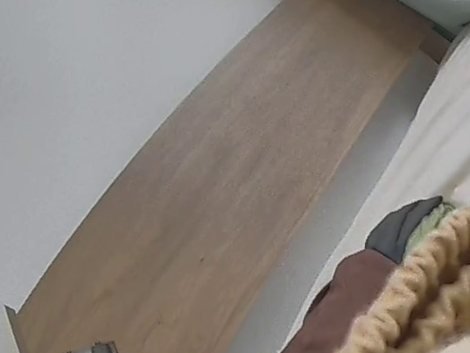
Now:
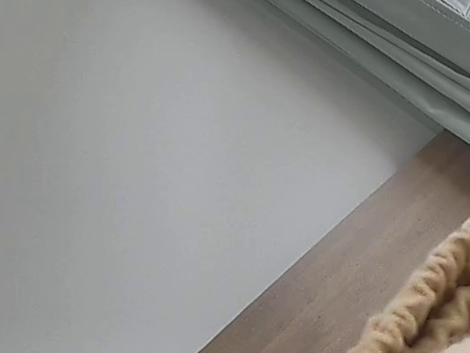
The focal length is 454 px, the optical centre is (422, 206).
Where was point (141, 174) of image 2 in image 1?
[28, 19]
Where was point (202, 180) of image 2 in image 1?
[93, 17]
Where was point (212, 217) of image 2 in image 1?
[108, 52]
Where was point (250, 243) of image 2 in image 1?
[150, 73]
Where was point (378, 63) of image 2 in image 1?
out of view
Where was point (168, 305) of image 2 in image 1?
[76, 141]
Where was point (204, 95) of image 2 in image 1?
out of view
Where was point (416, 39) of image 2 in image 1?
out of view
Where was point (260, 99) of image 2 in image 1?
out of view
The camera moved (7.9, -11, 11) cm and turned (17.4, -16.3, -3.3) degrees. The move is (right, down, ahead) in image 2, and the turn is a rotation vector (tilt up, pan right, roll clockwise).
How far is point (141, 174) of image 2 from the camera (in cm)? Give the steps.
Match in image 1: (28, 19)
Lens distortion: too large to triangulate
Depth: about 106.2 cm
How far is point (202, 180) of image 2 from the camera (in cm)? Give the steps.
Match in image 1: (93, 17)
Lens distortion: too large to triangulate
Depth: about 110.1 cm
